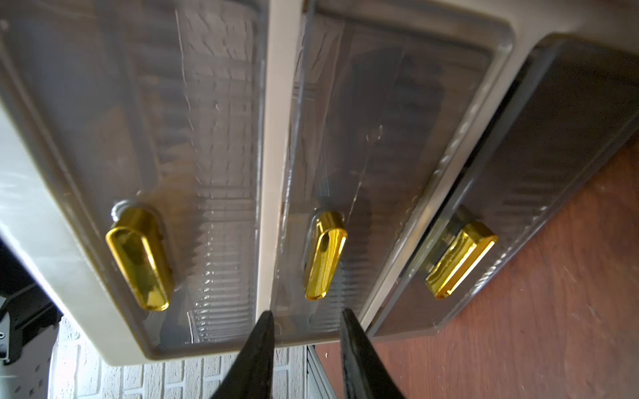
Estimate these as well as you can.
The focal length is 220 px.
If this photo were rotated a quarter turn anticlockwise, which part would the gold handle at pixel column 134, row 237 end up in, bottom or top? Bottom
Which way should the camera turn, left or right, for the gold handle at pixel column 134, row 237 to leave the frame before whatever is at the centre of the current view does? Right
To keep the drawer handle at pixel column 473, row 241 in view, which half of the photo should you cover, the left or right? Left
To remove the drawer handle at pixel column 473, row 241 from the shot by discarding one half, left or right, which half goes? Right
